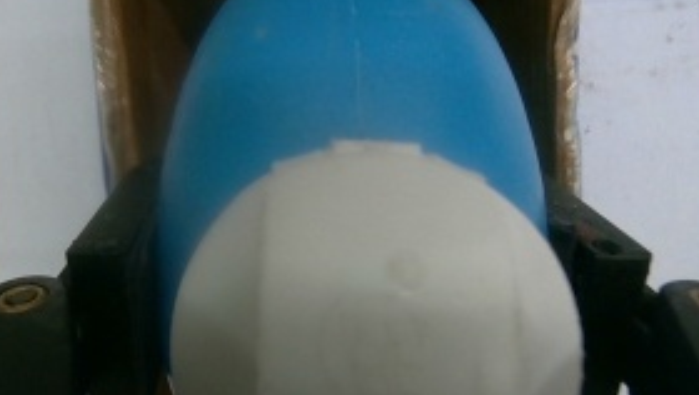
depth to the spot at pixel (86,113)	268 millimeters
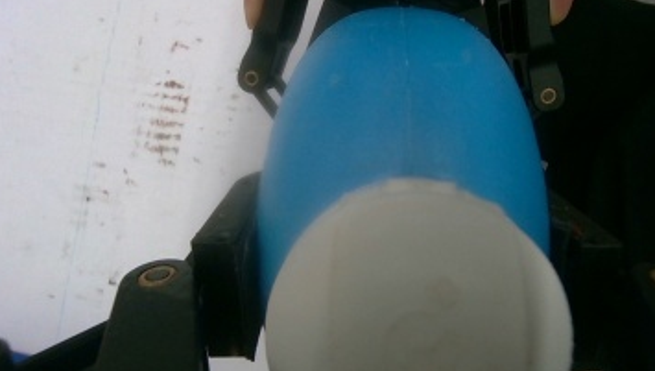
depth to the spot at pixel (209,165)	347 millimeters
